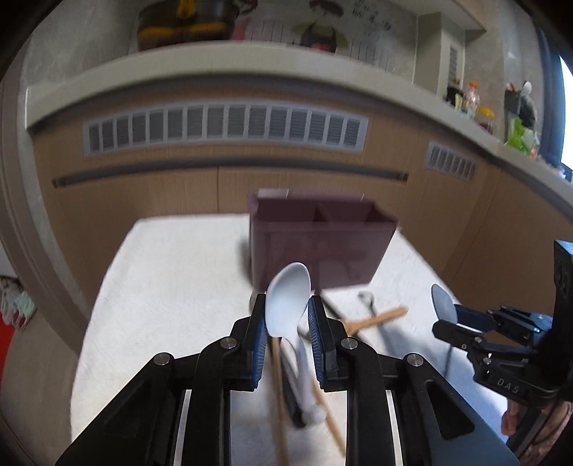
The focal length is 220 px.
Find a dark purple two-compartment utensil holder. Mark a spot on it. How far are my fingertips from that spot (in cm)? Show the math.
Where the fingertips would meet: pixel (286, 299), depth ≈ 13.1 cm
Dark purple two-compartment utensil holder: pixel (341, 237), depth ≈ 24.0 cm
Ahead = object depth − fingertip depth = 24.0 − 13.1 = 10.9 cm
Right of the fingertips ≈ 6.0 cm
Down from the fingertips ≈ -4.1 cm
Distance = √(ahead² + right² + down²) = √(10.9² + 6.0² + (-4.1)²) = 13.1 cm
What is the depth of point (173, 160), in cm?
35.3
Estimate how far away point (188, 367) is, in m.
0.062
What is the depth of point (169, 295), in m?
0.246
